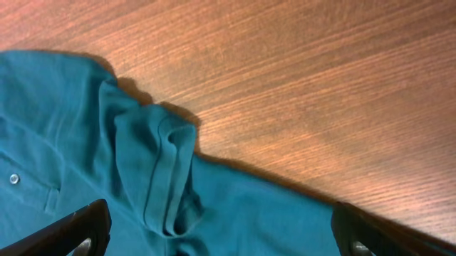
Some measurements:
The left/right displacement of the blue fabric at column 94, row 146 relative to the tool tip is 14 cm to the left.
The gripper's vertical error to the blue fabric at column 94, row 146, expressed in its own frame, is 5 cm down.
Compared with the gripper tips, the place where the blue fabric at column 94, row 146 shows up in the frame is higher.
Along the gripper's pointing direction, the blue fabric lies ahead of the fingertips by 15 cm.
